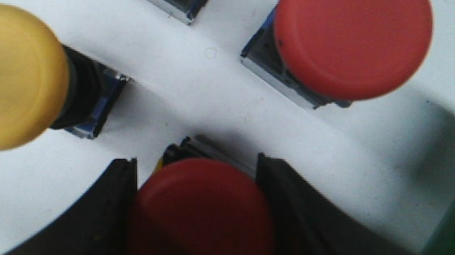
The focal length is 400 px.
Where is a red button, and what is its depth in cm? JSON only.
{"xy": [354, 18], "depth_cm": 9.8}
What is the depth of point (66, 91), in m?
0.10
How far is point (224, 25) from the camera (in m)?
0.17
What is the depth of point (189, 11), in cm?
15.2
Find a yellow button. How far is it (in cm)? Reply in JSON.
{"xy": [2, 73], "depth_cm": 10.0}
